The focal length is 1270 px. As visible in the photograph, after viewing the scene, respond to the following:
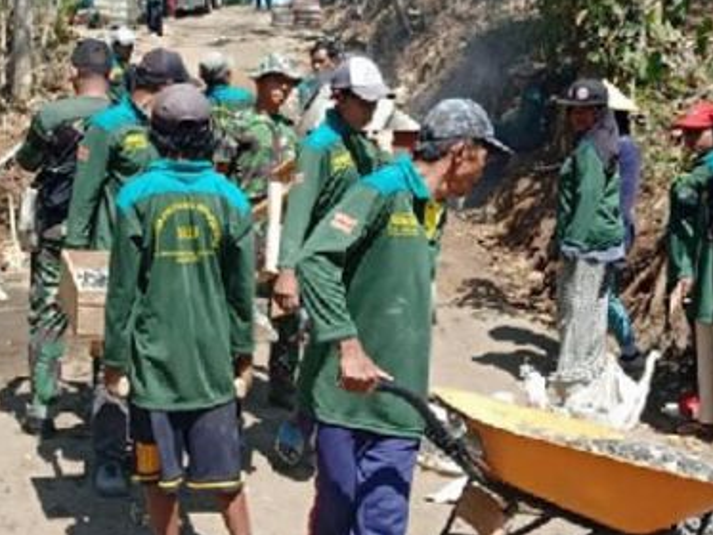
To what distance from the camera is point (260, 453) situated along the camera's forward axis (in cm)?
653

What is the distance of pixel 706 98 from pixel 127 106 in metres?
6.25

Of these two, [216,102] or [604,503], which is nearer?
[604,503]

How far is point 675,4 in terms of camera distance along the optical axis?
35.7 ft

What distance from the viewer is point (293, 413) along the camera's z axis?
673 cm

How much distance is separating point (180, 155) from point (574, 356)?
3.26 meters

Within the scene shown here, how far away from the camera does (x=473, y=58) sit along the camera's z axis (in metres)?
16.8

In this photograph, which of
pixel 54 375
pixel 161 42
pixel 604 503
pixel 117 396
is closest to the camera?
pixel 604 503

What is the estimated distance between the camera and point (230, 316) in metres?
4.85

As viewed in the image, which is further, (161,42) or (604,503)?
(161,42)

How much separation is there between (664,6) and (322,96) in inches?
156

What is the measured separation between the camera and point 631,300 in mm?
9400

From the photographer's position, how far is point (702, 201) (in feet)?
21.9

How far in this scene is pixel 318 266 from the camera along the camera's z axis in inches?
158

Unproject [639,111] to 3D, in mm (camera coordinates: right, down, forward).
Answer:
(2197, -1210, 9891)

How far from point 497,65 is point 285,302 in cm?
1212

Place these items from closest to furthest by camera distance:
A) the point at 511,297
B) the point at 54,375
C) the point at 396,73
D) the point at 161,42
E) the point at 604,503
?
the point at 604,503, the point at 54,375, the point at 511,297, the point at 396,73, the point at 161,42

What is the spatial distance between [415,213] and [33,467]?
9.79 feet

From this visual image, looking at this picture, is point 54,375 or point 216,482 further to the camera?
point 54,375

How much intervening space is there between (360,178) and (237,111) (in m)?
2.68

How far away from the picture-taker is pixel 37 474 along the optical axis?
6263 mm

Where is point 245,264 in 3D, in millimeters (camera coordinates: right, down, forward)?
(-418, -11, 4799)

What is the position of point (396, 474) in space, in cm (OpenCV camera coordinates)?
(13, 69, 429)
